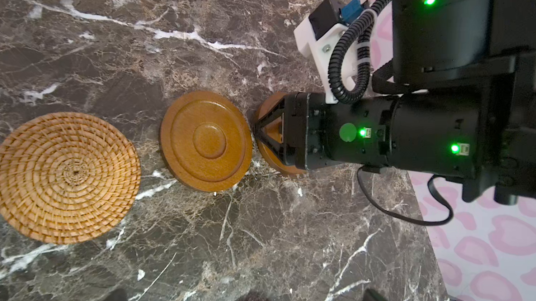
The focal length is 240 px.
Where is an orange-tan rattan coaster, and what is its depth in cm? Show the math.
Location: (66, 172)
Endpoints: (64, 112), (64, 243)
Span in the image = 243 - 112 = 131 px
Physical span ≈ 10.6 cm
Depth = focal length * physical span / span in the image = 240 * 10.6 / 131 = 19.4 cm
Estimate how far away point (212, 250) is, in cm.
26.2
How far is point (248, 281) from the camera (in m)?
0.28
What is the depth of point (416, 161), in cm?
17.3
